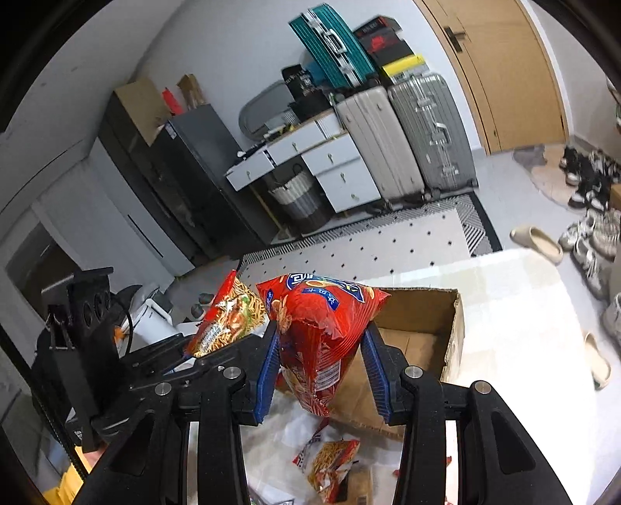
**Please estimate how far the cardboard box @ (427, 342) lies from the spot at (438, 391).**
~10.7 in.

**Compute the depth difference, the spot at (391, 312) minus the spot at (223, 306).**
~5.6 in.

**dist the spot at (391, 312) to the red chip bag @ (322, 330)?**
~9.7 in.

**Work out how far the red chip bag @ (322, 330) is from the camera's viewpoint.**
~3.7 in.

